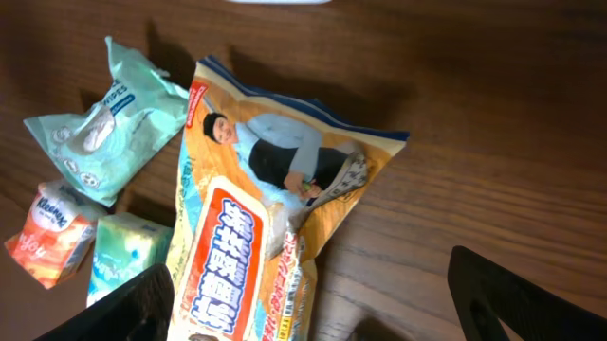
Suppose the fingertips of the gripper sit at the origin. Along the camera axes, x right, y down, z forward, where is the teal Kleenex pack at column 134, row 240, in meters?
(-0.114, 0.014, 0.114)
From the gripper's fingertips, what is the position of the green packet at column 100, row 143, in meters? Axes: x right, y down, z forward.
(-0.134, -0.052, 0.109)
